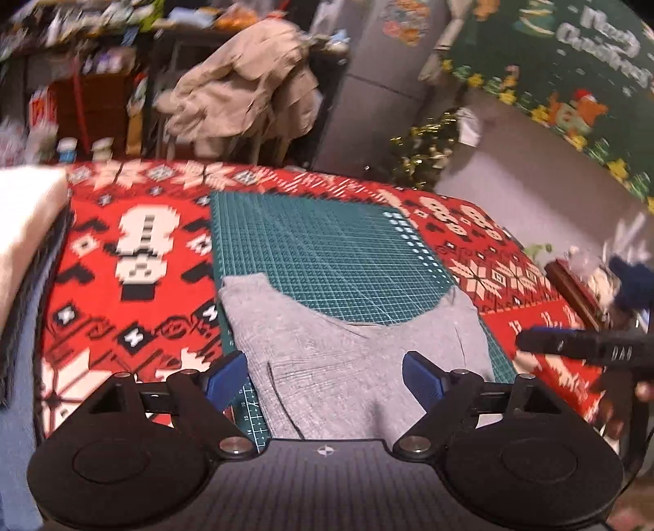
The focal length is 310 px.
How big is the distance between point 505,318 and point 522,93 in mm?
1041

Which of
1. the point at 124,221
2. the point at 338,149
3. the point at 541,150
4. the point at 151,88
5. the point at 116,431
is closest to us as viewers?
the point at 116,431

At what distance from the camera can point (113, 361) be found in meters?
0.17

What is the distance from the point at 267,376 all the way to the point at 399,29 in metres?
1.66

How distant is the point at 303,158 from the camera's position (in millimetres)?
1635

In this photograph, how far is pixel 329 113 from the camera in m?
1.40

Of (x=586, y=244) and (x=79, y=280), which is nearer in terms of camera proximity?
(x=79, y=280)

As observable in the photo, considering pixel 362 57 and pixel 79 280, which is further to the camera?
pixel 362 57

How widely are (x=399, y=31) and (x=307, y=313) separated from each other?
1.60m

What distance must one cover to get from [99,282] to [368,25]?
1562mm

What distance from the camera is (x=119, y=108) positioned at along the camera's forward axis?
3.649ft

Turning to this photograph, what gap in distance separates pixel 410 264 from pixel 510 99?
1065mm

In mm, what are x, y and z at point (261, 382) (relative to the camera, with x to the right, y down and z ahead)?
(-42, 62, 187)

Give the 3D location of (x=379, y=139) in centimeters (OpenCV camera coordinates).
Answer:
(30.0, -82.7, 157.4)

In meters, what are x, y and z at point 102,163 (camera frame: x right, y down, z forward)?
(-0.332, -0.181, 0.336)

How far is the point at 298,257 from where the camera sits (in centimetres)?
31.7

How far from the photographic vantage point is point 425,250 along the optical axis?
41.2 centimetres

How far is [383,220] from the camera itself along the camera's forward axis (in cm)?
43.7

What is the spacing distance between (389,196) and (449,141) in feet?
3.60

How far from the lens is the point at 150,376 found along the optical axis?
17.9 cm

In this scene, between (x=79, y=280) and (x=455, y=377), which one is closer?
(x=455, y=377)

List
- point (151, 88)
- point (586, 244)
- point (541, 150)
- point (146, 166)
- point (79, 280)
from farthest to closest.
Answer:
point (151, 88), point (541, 150), point (586, 244), point (146, 166), point (79, 280)

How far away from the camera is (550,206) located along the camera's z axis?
3.094 feet
